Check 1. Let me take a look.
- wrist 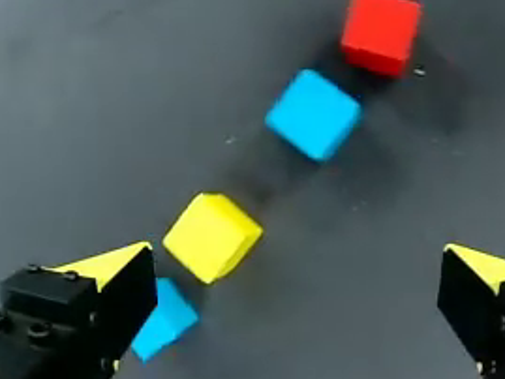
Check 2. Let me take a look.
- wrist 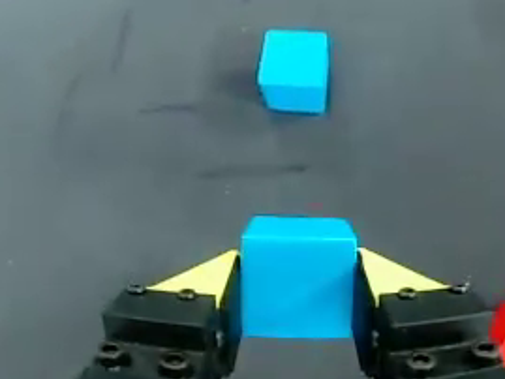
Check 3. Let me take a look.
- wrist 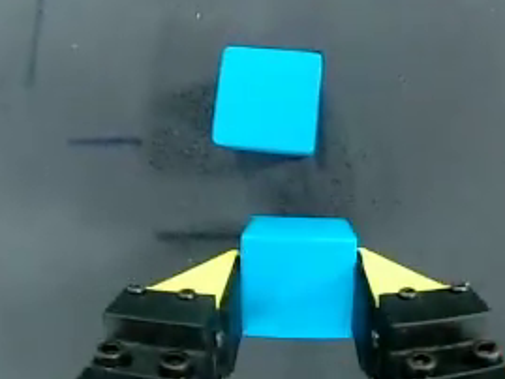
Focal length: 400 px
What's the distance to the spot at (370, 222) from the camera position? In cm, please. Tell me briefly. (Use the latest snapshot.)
Maybe 13.8cm.
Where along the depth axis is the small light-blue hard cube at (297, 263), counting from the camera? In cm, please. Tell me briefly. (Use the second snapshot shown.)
That's 10.1cm.
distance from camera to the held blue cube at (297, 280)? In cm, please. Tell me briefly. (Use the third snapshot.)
Close to 10.3cm.
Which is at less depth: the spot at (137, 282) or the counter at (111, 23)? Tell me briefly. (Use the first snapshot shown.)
Pretty sure it's the spot at (137, 282).
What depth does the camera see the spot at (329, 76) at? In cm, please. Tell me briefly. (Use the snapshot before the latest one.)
It's 19.9cm away.
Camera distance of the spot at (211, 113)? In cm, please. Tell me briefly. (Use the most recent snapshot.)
Roughly 14.6cm from the viewpoint.
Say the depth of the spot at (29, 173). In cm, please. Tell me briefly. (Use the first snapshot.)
It's roughly 25.2cm from the lens.
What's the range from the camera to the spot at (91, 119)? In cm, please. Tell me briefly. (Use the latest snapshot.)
Its depth is about 15.4cm.
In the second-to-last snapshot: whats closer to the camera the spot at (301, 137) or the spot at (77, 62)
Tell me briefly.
The nearer one is the spot at (301, 137).
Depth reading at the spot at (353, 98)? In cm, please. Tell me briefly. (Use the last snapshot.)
It's roughly 13.7cm from the lens.
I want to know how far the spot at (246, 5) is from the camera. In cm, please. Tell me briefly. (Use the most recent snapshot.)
Approximately 14.1cm.
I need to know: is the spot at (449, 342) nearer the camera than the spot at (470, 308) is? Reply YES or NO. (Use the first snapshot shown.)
NO
